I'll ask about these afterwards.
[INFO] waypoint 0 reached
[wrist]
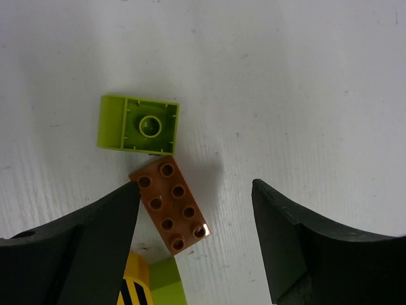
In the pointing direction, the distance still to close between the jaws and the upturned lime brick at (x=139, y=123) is 28 mm.
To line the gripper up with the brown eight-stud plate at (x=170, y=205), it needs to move 17 mm to the left.
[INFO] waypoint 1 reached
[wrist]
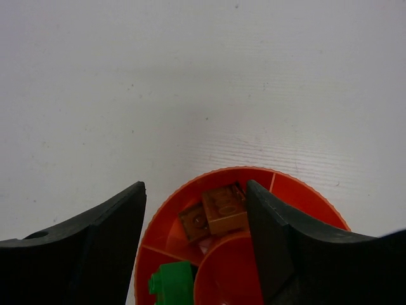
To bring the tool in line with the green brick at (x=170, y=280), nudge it left.
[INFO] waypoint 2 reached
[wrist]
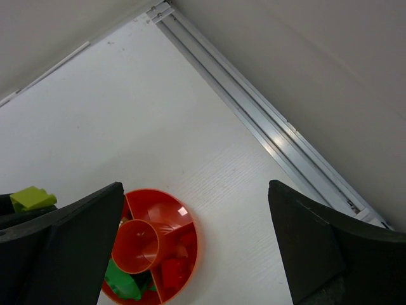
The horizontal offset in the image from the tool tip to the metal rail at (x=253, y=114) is 102 mm to the right.
